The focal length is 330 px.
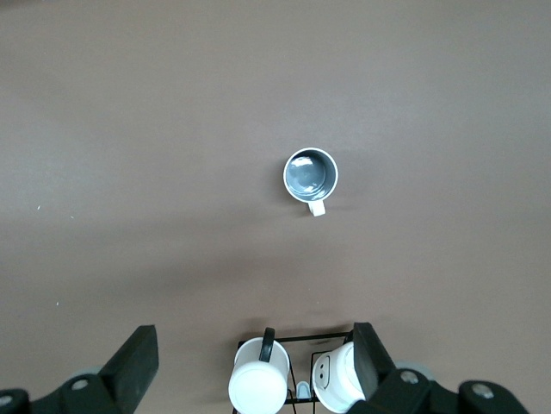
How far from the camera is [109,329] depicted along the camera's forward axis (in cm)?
63.8

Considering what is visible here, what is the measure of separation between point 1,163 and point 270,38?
536 mm

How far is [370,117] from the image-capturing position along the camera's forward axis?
584 mm

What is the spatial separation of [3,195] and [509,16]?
94.8 centimetres

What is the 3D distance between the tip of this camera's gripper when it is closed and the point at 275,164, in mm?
455

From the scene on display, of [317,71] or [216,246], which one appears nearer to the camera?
[317,71]

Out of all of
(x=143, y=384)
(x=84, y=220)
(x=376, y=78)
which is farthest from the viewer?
(x=84, y=220)

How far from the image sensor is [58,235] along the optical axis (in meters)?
0.617

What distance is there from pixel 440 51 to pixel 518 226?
13.56 inches

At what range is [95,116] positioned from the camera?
0.591 metres

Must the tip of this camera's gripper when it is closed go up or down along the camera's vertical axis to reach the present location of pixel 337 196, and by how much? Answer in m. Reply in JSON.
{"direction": "up", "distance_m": 0.082}

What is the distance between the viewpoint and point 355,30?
1.856 feet

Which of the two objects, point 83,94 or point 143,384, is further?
point 83,94

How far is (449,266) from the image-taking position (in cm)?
61.4

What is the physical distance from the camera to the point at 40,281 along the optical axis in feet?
2.059

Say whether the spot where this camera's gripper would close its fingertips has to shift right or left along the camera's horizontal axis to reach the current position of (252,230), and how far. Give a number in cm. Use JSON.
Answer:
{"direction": "left", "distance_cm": 3.5}

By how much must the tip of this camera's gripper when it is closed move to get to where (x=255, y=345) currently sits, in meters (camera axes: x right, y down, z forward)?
(-0.026, 0.166, 0.384)

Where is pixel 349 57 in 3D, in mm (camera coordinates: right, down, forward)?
(123, -260, 572)

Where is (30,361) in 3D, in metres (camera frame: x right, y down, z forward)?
(-0.483, 0.300, 0.646)

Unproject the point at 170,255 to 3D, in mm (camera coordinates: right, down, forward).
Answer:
(-201, 88, 620)

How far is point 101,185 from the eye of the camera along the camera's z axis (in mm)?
606

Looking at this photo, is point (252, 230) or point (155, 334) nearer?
point (155, 334)

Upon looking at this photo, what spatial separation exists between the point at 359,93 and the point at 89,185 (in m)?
0.513

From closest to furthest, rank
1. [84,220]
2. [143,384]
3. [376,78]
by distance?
[143,384], [376,78], [84,220]

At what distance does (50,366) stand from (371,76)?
0.815 meters

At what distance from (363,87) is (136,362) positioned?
563mm

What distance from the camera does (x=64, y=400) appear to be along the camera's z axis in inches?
3.83
